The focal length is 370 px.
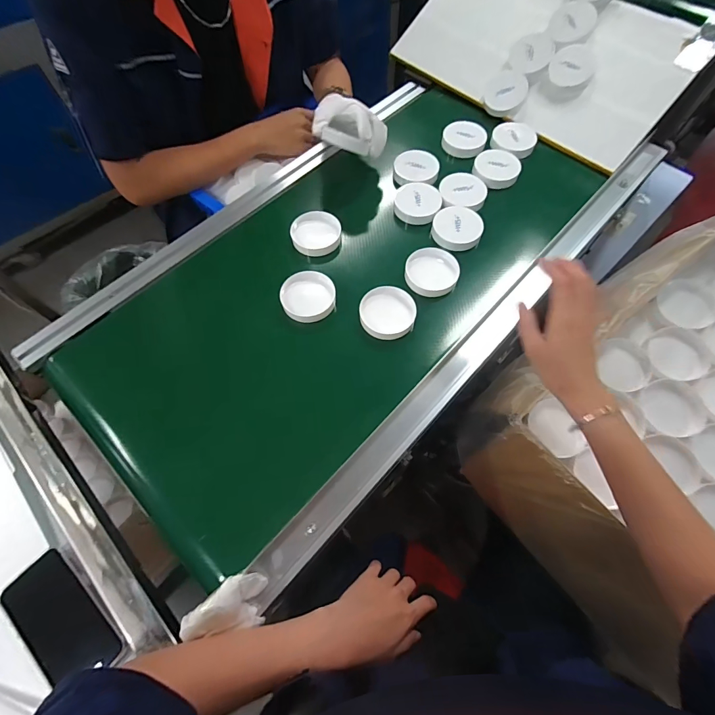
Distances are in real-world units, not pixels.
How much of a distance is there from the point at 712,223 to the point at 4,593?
3.268 feet

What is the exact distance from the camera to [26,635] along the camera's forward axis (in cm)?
39.4

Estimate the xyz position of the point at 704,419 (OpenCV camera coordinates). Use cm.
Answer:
(45.7, 8.2, 48.9)

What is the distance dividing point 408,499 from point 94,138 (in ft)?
3.655

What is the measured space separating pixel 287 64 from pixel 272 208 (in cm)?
33.5

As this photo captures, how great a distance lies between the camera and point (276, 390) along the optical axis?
27.74 inches

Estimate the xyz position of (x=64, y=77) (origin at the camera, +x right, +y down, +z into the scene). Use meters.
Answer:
(-0.455, -0.435, 0.578)

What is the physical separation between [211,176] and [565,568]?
89.9 centimetres

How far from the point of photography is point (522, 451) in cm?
47.0

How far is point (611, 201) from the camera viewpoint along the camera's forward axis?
0.624 m

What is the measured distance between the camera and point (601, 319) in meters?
0.497

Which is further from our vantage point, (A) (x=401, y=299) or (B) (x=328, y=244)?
(B) (x=328, y=244)

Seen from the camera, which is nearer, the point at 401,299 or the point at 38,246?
the point at 401,299

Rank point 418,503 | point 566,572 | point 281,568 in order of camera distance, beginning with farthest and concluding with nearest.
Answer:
point 418,503, point 566,572, point 281,568

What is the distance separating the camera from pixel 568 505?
45.7 cm

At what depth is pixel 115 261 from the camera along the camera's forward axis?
1.168 meters

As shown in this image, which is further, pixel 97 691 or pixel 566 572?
pixel 566 572

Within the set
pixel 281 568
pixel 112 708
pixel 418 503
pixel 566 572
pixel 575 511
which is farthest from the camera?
pixel 418 503

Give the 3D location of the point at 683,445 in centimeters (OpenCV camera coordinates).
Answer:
(42.0, 11.3, 47.9)

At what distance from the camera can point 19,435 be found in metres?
0.452

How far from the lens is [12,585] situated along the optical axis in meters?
0.412

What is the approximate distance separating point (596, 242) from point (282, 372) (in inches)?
26.24

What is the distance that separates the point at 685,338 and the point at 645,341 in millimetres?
47
